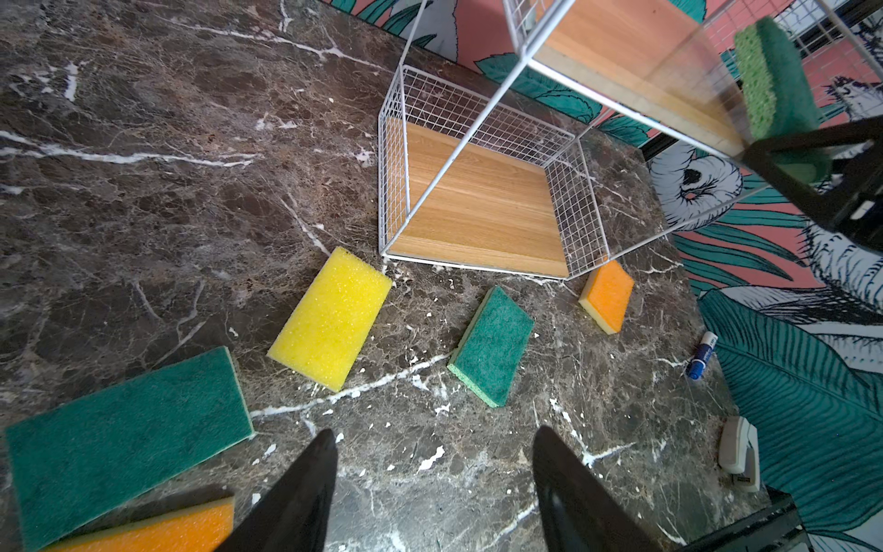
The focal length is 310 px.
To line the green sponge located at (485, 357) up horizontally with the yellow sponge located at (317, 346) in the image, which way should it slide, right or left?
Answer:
left
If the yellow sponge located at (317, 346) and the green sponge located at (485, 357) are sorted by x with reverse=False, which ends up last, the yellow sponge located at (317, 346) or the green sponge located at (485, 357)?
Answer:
the green sponge
